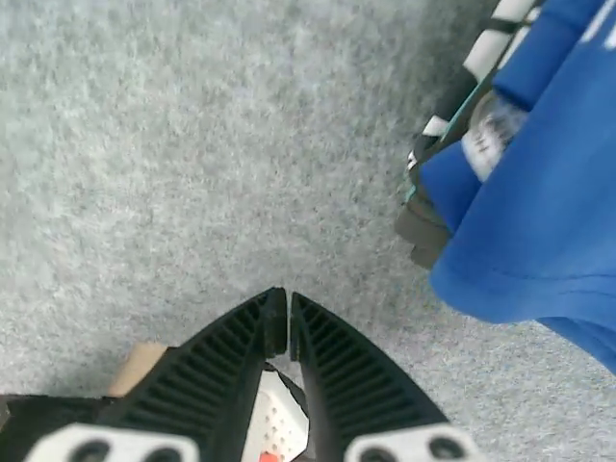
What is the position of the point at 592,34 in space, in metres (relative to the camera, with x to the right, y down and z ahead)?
(0.063, -0.045, 0.099)

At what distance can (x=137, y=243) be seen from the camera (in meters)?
0.22

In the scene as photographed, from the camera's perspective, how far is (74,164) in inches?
7.87

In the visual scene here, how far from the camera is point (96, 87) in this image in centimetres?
18.3

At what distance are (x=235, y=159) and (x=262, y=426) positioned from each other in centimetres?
15.6

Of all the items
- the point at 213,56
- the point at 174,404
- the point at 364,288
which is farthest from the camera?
the point at 364,288

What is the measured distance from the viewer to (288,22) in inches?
6.58

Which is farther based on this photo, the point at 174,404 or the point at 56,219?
the point at 56,219

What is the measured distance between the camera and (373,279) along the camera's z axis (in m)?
0.22

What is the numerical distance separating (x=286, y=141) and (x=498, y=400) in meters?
0.20

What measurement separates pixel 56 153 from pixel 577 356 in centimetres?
28.8

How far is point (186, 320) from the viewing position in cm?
24.3

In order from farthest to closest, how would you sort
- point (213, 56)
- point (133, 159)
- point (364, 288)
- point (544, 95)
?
1. point (364, 288)
2. point (133, 159)
3. point (213, 56)
4. point (544, 95)

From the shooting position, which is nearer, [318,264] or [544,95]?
[544,95]

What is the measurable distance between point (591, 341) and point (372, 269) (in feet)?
0.32

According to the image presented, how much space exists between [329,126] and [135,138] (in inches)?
3.40

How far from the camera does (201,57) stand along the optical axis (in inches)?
6.89

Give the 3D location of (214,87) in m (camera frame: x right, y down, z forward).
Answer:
(-0.043, -0.060, 0.180)

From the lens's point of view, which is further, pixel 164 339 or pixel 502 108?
pixel 164 339

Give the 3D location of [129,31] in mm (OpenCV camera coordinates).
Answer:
(-74, -79, 171)

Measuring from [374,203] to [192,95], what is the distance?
9.3cm

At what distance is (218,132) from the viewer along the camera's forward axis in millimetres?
189

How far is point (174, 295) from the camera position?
0.23m
